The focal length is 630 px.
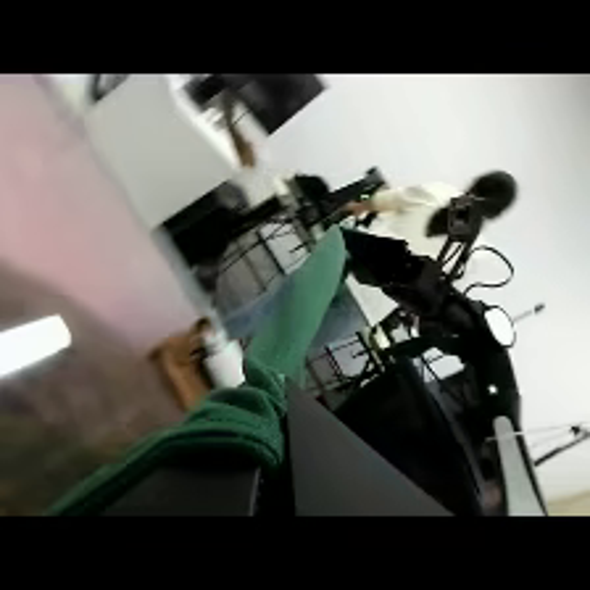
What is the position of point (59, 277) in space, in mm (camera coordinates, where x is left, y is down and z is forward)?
(308, -39, 903)

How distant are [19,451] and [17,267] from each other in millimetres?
271

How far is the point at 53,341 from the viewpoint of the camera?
2.675 ft

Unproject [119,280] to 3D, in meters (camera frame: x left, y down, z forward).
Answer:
(0.262, -0.042, 1.070)

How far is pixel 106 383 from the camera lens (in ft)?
2.87

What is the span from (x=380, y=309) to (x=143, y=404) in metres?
1.75

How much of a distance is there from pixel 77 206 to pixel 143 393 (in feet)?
1.13

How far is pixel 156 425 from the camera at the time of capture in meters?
0.93

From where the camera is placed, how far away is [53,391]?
2.512 ft

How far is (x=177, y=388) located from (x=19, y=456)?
1.236 feet

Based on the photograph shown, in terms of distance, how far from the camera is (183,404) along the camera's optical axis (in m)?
1.02

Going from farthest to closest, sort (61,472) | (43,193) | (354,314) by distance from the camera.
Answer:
(354,314) > (43,193) > (61,472)

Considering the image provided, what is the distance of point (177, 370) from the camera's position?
1.03m

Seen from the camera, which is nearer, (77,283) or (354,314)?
(77,283)

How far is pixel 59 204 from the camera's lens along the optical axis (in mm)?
1010

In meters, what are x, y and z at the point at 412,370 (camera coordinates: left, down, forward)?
(-0.397, 0.188, 1.835)

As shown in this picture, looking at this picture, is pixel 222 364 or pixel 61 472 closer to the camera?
pixel 61 472

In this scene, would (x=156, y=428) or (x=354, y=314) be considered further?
(x=354, y=314)

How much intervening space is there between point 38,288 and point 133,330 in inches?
8.04

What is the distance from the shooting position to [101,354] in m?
0.91

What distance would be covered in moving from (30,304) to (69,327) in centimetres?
6.9

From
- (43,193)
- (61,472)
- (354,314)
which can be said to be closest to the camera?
(61,472)

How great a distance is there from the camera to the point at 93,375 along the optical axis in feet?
2.81
